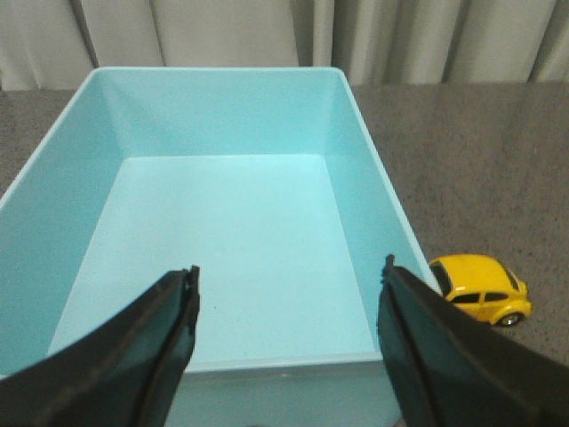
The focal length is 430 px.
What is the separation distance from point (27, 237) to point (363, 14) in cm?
50.1

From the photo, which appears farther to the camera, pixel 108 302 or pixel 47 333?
pixel 108 302

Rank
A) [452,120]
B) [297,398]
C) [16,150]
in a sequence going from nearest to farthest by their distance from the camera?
[297,398], [16,150], [452,120]

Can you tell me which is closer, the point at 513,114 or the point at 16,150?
the point at 16,150

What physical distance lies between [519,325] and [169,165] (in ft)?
1.148

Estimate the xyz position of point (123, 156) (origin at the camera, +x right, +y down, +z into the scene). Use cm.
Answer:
(-17.2, -4.0, 46.4)

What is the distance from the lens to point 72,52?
1.883 feet

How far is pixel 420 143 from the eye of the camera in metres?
0.512

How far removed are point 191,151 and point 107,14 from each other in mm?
222

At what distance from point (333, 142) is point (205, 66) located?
275mm

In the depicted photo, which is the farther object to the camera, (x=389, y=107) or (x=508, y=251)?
(x=389, y=107)

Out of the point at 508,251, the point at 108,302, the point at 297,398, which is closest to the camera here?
the point at 297,398

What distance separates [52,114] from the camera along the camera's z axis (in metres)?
0.551

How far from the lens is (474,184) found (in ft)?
1.483

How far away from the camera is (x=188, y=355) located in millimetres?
109

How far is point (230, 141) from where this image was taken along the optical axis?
470 mm

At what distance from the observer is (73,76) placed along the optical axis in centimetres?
59.8

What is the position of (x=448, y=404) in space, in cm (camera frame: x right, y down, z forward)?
(2.9, 3.8, 7.8)

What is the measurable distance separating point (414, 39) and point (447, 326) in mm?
629

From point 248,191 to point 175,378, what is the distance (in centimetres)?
33.6

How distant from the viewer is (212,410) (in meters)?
0.211

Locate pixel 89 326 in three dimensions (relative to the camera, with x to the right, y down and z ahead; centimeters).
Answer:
(-13.7, 9.3, 30.8)

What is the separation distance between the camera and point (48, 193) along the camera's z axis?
306 millimetres
